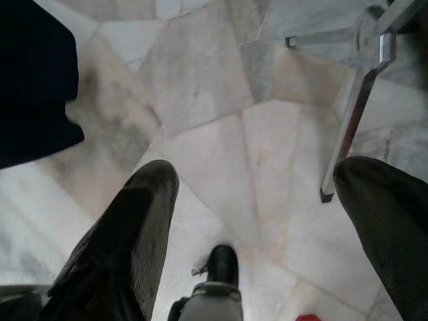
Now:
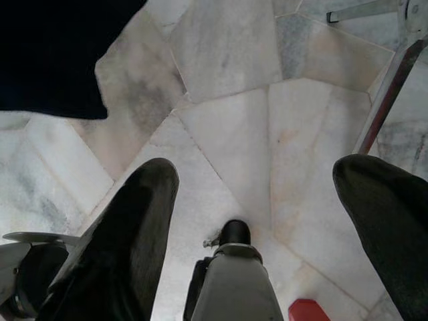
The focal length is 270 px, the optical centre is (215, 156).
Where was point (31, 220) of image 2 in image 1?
[9, 279]
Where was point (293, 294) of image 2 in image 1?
[294, 312]
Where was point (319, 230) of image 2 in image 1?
[309, 244]
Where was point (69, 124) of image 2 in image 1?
[45, 172]
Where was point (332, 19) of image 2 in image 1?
[290, 44]
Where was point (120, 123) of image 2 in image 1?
[98, 164]
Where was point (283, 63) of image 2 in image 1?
[252, 88]
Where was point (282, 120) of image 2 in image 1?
[259, 141]
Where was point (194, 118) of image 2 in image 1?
[173, 150]
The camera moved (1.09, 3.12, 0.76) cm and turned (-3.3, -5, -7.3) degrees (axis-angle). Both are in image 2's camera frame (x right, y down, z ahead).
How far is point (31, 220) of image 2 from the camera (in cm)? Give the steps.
Match in image 1: (9, 279)
Lens distortion: small
Corrected for the turn = (9, 279) rotated by (3.3, 5, 7.3) degrees = (36, 231)
Disparity in y = 231 − 220 = 11 px
Pixels from centre = 231 − 156 = 75 px
Depth = (focal length × move down − pixels from centre × move ahead) / disparity = (270 × 3.12 − 75 × 0.76) / 11 = (842.4 − 57) / 11 = 785.4 / 11 = 71.4 cm
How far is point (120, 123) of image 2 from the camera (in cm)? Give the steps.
Match in image 1: (98, 164)
Lens distortion: small
Corrected for the turn = (98, 164) rotated by (3.3, 5, 7.3) degrees = (126, 135)
Disparity in y = 135 − 123 = 12 px
Pixels from centre = 135 − 156 = -21 px
Depth = (focal length × move down − pixels from centre × move ahead) / disparity = (270 × 3.12 − (-21) × 0.76) / 12 = (842.4 − (-15.96)) / 12 = 858.36 / 12 = 71.5 cm
